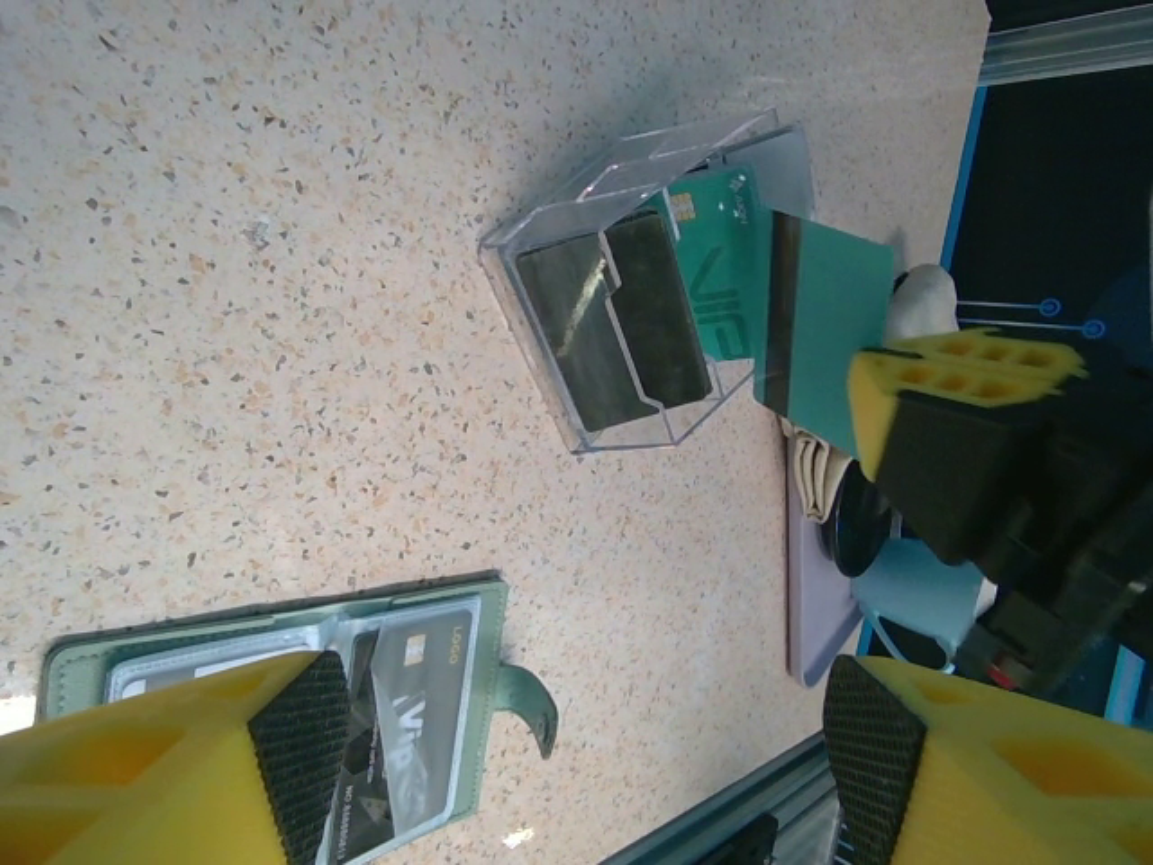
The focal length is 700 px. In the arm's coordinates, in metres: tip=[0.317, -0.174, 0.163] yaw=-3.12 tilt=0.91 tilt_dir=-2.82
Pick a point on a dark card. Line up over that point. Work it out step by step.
Dark card: at (406, 721)
Spot straight below the gripper: (156, 474)
Error right in the image ≈ 0.068 m
Error up in the image ≈ -0.109 m
Image right, in the arm's axes = (cos(yaw), sin(yaw)) = (cos(-3.12), sin(-3.12)) = (-1.000, -0.022)
Image up, in the arm's axes = (-sin(yaw), cos(yaw)) = (0.022, -1.000)
Move = error right × image right + error up × image up = 0.068 × (-1.000, -0.022) + (-0.109) × (0.022, -1.000) = (-0.070, 0.108) m
Target = tip + move = (0.317, -0.174) + (-0.070, 0.108) = (0.247, -0.066) m
Distance to move = √((-0.070)² + 0.108²) = 0.129 m
Already lined up (within 0.02 m)? 0.129 ≥ 0.02, so no
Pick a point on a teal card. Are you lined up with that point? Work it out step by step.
Teal card: at (829, 325)
Spot straight below the gripper: (156, 474)
Error right in the image ≈ 0.180 m
Error up in the image ≈ 0.034 m
Image right, in the arm's axes = (cos(yaw), sin(yaw)) = (cos(-3.12), sin(-3.12)) = (-1.000, -0.022)
Image up, in the arm's axes = (-sin(yaw), cos(yaw)) = (0.022, -1.000)
Move = error right × image right + error up × image up = 0.180 × (-1.000, -0.022) + 0.034 × (0.022, -1.000) = (-0.179, -0.038) m
Target = tip + move = (0.317, -0.174) + (-0.179, -0.038) = (0.138, -0.212) m
Distance to move = √((-0.179)² + (-0.038)²) = 0.183 m
Lined up (within 0.02 m)? 0.183 ≥ 0.02, so no
